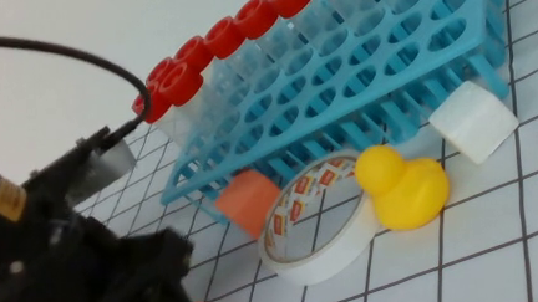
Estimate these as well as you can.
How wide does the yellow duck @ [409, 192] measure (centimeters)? 3.9
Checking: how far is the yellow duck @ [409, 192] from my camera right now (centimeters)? 38.7
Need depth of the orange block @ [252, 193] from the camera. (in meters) 0.470
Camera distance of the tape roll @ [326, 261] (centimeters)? 41.0
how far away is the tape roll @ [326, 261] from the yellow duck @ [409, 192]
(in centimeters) 6.3
